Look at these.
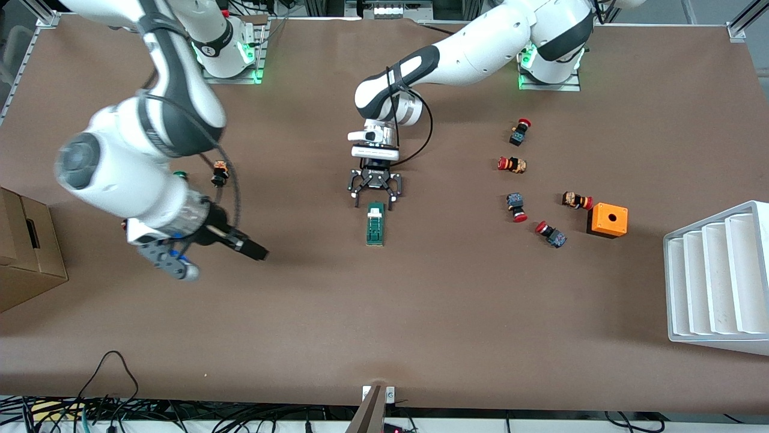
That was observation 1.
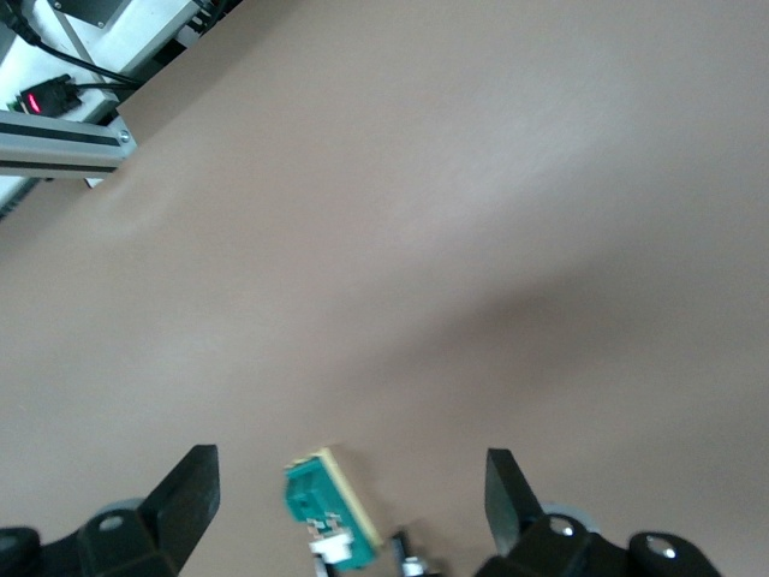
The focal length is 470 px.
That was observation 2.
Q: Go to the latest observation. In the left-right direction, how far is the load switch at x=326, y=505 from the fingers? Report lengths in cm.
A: left: 4.5 cm
